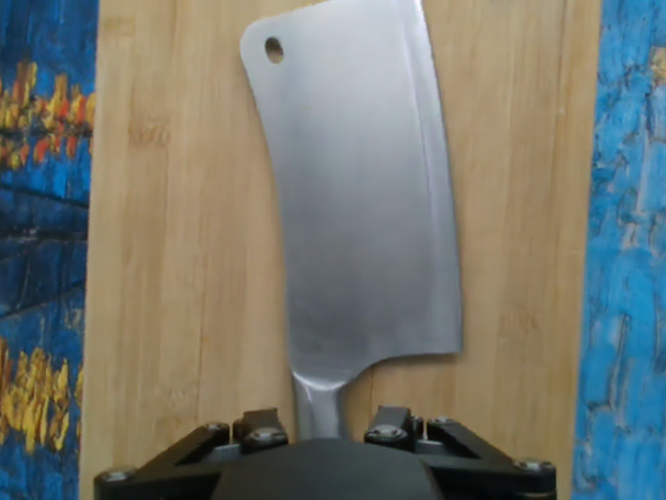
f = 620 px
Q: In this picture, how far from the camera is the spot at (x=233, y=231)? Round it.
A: Around 12 inches.
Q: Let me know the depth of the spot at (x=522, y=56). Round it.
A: That's 11 inches.
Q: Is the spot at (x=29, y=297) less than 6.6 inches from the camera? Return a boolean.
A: False
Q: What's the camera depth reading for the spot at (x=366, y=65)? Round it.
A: Maybe 11 inches.
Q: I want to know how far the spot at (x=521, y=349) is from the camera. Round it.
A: About 12 inches from the camera.
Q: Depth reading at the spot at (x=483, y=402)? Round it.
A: Roughly 12 inches from the viewpoint.
